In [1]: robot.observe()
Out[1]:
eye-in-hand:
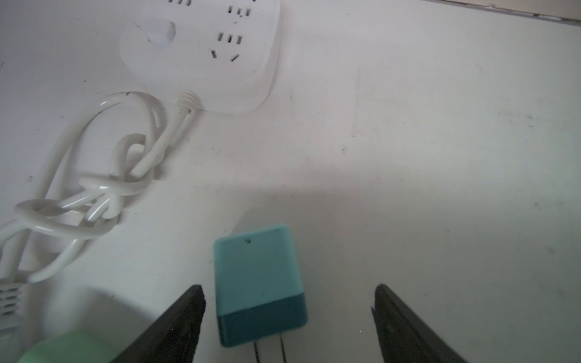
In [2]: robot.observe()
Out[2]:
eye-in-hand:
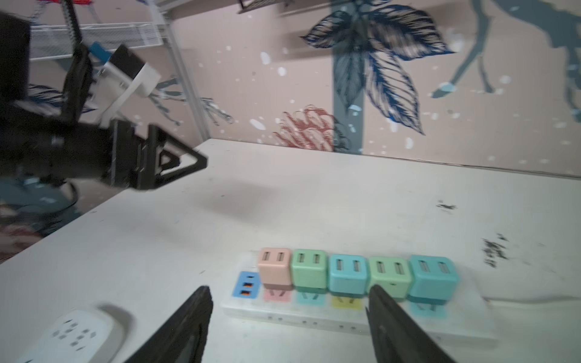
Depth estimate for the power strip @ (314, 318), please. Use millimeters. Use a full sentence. In camera coordinates, the power strip @ (314, 318) has a depth of 229 millimetres.
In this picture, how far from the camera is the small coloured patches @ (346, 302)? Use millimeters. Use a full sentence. The small coloured patches @ (346, 302) has a depth from the camera of 234 millimetres.
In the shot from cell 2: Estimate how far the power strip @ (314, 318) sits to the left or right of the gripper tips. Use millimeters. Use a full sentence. The lateral shift required before the jaws line up with the power strip @ (314, 318) is 29 millimetres right.
